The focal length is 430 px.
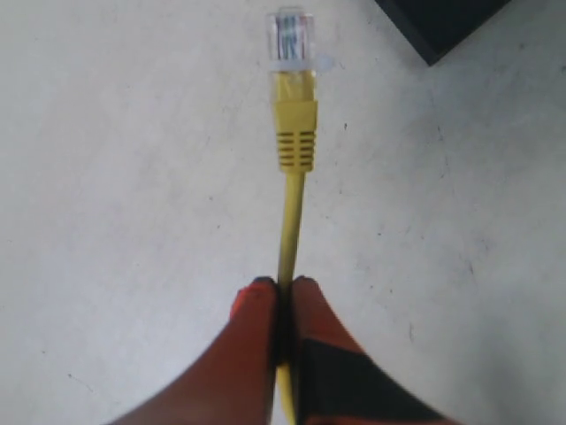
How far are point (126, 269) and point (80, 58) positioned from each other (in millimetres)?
105

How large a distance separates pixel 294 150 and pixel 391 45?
4.11 inches

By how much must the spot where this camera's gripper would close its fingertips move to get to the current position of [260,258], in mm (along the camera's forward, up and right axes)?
(84, 1, -11)

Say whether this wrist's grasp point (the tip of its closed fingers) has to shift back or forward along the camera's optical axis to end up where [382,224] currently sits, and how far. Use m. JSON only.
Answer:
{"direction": "forward", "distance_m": 0.072}

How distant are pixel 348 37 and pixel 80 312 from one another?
187mm

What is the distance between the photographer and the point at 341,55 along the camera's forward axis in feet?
0.620

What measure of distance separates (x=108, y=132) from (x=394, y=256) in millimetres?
148

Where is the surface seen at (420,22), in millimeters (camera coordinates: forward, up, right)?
(173, 67, 55)

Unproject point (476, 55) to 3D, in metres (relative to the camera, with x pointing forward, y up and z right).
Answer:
(0.178, 0.056, 0.079)

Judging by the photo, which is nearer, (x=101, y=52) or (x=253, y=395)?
(x=253, y=395)

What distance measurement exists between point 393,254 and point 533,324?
63mm

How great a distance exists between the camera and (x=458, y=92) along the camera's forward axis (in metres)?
0.181

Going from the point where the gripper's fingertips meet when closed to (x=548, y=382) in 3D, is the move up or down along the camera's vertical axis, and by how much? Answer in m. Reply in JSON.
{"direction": "down", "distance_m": 0.047}

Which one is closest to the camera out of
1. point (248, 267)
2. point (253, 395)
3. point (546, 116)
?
point (253, 395)

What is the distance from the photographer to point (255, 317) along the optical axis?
0.091m

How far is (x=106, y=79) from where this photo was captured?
8.34 inches

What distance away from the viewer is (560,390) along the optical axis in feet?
0.600

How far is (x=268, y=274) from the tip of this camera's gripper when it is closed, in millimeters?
84

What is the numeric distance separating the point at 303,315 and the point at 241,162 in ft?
0.388

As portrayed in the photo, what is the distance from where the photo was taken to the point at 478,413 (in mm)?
190

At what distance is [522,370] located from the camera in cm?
18.5

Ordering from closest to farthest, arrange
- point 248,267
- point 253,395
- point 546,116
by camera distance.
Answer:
point 253,395 → point 546,116 → point 248,267

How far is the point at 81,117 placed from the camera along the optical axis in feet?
0.709

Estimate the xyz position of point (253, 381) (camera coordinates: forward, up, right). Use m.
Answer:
(0.069, -0.030, -0.004)

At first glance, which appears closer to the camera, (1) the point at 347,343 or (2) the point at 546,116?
(1) the point at 347,343

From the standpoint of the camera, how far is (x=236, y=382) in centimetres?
6.9

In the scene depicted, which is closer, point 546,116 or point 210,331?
point 546,116
